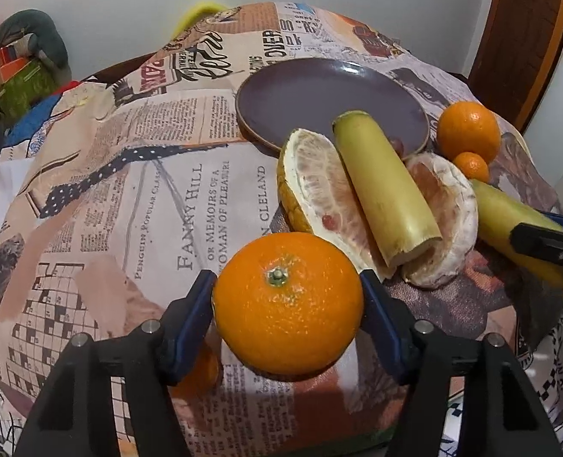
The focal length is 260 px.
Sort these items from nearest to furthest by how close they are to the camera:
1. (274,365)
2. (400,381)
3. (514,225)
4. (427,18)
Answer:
(400,381)
(274,365)
(514,225)
(427,18)

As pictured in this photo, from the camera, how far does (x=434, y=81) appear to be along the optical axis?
327mm

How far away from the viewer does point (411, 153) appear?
7.64 inches

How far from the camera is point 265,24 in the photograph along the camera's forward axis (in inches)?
18.04

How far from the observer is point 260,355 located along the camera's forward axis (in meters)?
0.088

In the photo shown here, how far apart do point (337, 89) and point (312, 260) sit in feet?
0.779

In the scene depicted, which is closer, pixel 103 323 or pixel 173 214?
pixel 103 323

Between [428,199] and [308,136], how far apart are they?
0.299 feet

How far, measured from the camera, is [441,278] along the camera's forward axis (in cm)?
12.5

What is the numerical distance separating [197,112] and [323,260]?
21.2 centimetres

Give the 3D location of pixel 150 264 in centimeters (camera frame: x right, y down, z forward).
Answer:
(-7.7, 2.2, 14.0)

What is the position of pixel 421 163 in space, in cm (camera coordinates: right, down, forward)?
(8.6, -3.9, 14.2)

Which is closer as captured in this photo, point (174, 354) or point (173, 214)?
point (174, 354)

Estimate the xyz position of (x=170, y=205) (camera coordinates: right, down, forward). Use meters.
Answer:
(-0.073, -0.014, 0.163)

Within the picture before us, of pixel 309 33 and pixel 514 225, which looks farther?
pixel 309 33

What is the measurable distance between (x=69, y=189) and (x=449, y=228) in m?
0.308

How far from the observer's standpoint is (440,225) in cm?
12.5

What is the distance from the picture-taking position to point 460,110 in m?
0.174

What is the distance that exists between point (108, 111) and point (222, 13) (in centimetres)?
47.9

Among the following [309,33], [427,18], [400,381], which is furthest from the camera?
[427,18]

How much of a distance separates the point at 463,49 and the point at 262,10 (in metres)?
2.117

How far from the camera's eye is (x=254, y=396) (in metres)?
0.107

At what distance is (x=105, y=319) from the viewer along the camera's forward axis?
0.123m
